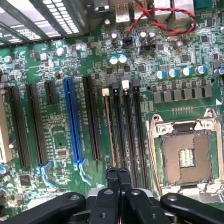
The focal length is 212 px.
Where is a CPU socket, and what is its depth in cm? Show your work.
Location: (186, 157)
Opposite edges: (158, 160), (223, 154)
Size in pixels = sqrt((223 - 158)**2 + (160 - 154)**2) = 65 px
Physical size ~ 6.9 cm
Distance from the camera = focal length * physical size / size in pixels = 212 * 6.9 / 65 = 22.5 cm
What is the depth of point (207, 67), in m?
0.217
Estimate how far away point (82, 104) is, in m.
0.229
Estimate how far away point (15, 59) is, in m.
0.229
